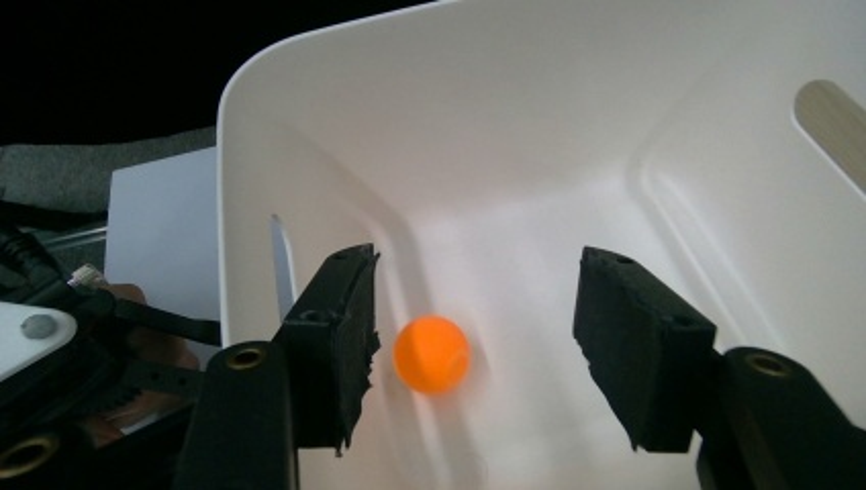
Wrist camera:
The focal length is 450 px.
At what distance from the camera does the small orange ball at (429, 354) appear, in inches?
The camera is 9.2 inches from the small orange ball at (429, 354).
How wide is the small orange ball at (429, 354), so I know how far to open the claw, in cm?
I'd say 4.1 centimetres.
